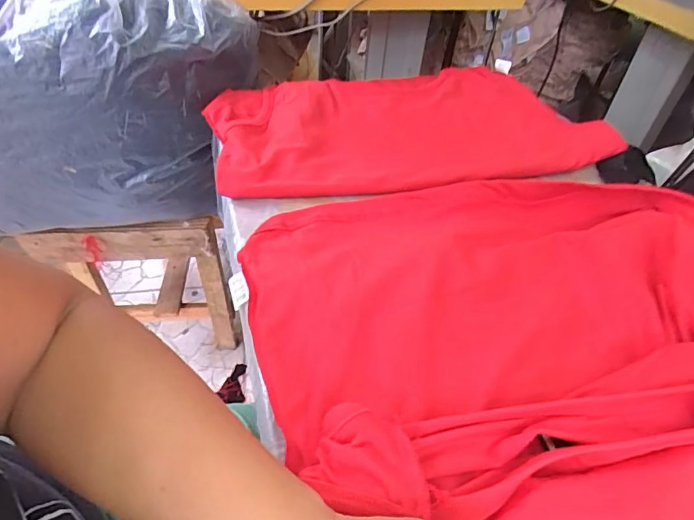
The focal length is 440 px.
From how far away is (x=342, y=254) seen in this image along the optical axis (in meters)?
0.410

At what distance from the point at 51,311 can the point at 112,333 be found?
0.031m

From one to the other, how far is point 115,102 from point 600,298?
23.69 inches

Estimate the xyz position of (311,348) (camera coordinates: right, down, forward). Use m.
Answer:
(-0.026, 0.065, 0.328)

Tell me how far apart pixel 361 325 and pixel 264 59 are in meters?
0.949

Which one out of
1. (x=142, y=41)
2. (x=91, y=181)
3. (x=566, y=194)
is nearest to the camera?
(x=566, y=194)

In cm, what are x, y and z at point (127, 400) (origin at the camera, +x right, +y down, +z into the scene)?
(-10.9, 6.9, 22.0)

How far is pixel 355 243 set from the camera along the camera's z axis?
1.410ft

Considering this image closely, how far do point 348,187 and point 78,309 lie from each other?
1.036 feet

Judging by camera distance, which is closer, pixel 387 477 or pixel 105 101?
pixel 387 477

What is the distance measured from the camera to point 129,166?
63.5cm

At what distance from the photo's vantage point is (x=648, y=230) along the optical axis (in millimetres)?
388

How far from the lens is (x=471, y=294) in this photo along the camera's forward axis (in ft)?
1.227

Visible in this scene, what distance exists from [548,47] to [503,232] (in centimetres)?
98.7

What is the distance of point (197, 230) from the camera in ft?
2.440

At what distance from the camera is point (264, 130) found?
0.568 meters

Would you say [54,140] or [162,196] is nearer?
[54,140]

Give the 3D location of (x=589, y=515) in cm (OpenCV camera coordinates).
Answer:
(13.2, 13.9, 24.2)

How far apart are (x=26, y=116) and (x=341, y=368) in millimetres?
540

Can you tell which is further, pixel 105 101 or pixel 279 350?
pixel 105 101

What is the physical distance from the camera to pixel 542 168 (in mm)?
548

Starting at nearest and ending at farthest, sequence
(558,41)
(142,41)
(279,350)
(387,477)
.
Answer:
(387,477), (279,350), (142,41), (558,41)

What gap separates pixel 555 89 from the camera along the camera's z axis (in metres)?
1.344
